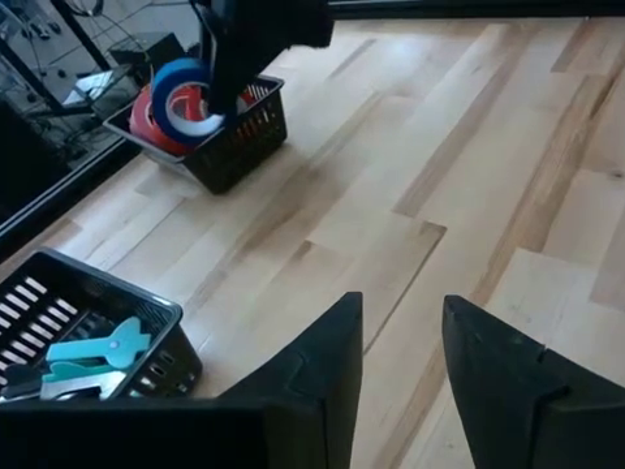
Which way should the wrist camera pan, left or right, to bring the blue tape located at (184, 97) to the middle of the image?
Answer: Left
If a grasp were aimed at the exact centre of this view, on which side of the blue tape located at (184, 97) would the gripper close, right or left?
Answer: Right
